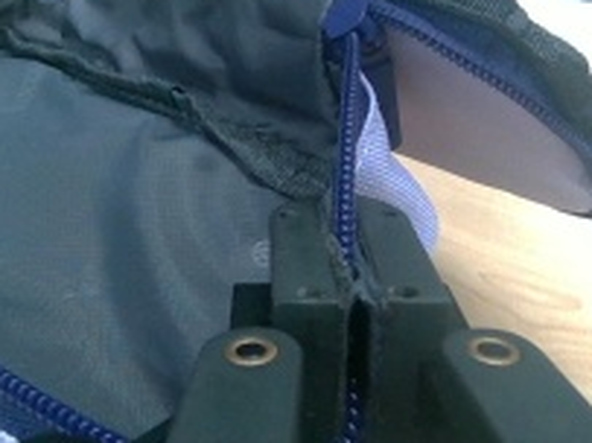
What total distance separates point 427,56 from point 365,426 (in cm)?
11.3

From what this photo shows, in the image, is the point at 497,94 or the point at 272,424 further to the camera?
the point at 497,94

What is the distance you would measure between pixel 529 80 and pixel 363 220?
0.08m

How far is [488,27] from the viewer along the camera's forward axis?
0.16 m

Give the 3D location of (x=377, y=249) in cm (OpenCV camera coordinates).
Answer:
(1.2, 0.4, 9.2)

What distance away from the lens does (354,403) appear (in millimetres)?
83

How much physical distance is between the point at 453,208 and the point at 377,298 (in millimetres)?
195

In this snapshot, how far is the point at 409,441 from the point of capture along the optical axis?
0.08 m

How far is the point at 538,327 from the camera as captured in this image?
22.9cm

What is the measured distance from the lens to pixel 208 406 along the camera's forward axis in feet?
0.20

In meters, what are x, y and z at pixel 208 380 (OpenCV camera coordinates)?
(-0.009, 0.016, 0.065)

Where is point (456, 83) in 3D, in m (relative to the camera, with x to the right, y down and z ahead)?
(0.042, -0.037, 0.168)

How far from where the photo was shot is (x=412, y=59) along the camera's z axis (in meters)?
0.17

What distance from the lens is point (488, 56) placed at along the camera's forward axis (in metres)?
0.16

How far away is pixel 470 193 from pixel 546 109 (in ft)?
0.37

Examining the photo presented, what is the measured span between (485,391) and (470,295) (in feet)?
0.59

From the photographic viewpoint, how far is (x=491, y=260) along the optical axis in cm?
24.9

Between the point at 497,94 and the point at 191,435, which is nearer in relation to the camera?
the point at 191,435

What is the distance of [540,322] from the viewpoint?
231mm
